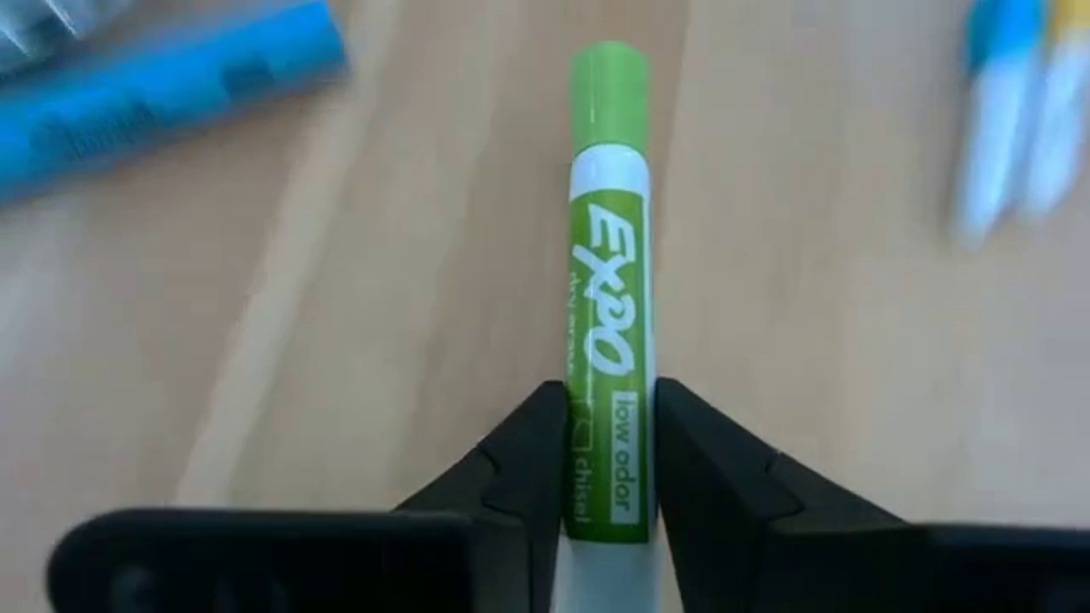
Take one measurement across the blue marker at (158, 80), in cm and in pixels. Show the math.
Physical span ≈ 2.1 cm
Edge pixels: (146, 46), (175, 130)
Span in pixels = √((175 − 146)² + (130 − 46)²) = 89 px
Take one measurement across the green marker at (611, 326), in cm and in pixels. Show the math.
Physical span ≈ 1.5 cm
Edge pixels: (567, 326), (651, 326)
Span in pixels = 651 − 567 = 84 px
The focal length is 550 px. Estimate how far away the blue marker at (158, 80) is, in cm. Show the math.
Distance from the camera = focal length × physical span ÷ span in pixels = 550 × 2.1 ÷ 89 = 13.0 cm
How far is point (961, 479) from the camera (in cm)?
12.7
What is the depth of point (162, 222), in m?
0.13
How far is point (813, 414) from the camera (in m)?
0.13
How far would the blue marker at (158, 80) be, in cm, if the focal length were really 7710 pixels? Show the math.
Distance from the camera = focal length × physical span ÷ span in pixels = 7710 × 2.1 ÷ 89 = 181.9 cm
